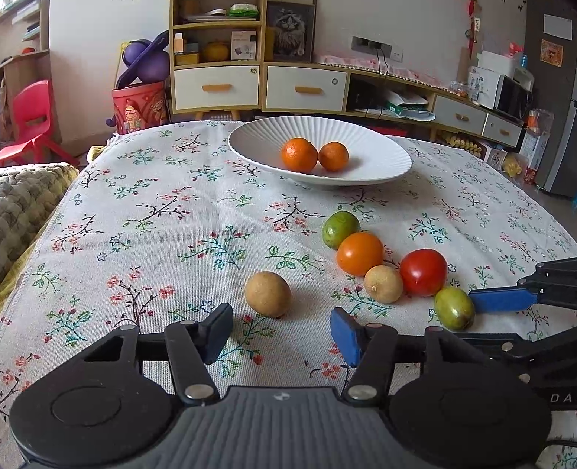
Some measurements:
Which of these is closer to the viewer: pixel (154,99) or pixel (177,203)? Tell me briefly.
Answer:
Between pixel (154,99) and pixel (177,203), the lens is nearest to pixel (177,203).
What's the as-the-crow-flies distance from pixel (373,163) to pixel (177,203) (centimeters)? Tell me briefly.
Answer:
Going straight from pixel (373,163) to pixel (177,203) covers 22.3 centimeters.
I'm trying to figure out if pixel (373,163) or pixel (83,329) is closer to the camera. Which? Tell me briefly.
Answer:
Between pixel (83,329) and pixel (373,163), the nearer to the camera turns out to be pixel (83,329).
Need depth of pixel (138,78) from the camera. In centimeters, please. Tell me briefly.
Answer:
From the lens, pixel (138,78) is about 100.1 centimeters away.
Say the depth of pixel (394,216). In centimeters, please. Tell me briefly.
Answer:
The z-distance from the camera to pixel (394,216) is 25.8 centimeters.
What's the camera depth reading for pixel (86,259) (centimeters)? Tell me briefly.
Answer:
Pixel (86,259) has a depth from the camera of 17.5 centimeters.
how far between pixel (138,78) and pixel (394,216)
In centimeters, please. Tell me briefly.
Answer:
The distance of pixel (138,78) from pixel (394,216) is about 130.0 centimeters.
